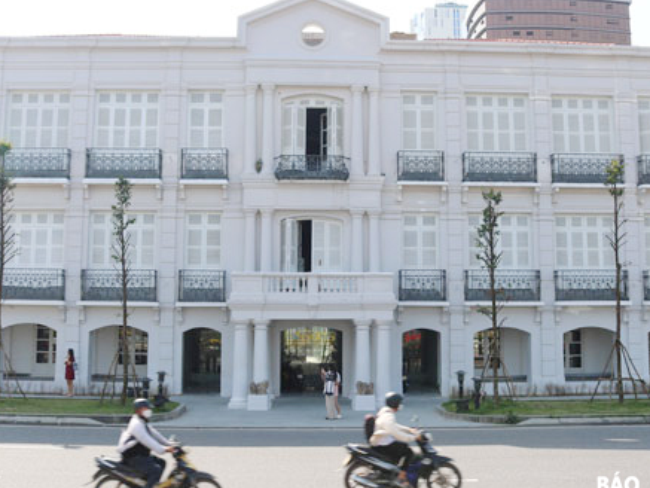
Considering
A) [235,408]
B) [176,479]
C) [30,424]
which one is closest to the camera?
[176,479]

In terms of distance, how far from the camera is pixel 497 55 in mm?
27698

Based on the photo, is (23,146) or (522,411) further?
(23,146)

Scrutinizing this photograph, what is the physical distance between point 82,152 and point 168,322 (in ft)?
23.6

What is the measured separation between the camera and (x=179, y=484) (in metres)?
10.3

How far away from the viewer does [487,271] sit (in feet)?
88.0

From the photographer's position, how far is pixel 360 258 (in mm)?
26077

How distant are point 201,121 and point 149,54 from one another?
127 inches

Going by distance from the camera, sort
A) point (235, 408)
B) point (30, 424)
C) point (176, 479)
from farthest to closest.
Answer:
point (235, 408) > point (30, 424) > point (176, 479)

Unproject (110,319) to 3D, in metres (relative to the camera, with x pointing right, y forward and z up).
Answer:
(-7.84, 26.41, -2.74)

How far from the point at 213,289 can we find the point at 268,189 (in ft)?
13.6

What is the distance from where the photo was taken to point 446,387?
26.4 m

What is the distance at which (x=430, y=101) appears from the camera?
90.6ft

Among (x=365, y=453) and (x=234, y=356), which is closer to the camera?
(x=365, y=453)

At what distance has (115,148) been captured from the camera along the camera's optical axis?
26975 mm

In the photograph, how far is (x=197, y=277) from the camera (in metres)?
26.3

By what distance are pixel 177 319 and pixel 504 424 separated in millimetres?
12280

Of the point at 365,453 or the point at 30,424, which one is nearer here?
the point at 365,453

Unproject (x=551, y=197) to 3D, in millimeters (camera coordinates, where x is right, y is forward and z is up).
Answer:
(8641, 27372, 1794)

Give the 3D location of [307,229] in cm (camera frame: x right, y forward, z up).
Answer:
(-68, 2755, 55)

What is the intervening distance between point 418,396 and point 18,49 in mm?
19991

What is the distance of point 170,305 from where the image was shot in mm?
26407

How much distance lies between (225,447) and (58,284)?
12.5 metres
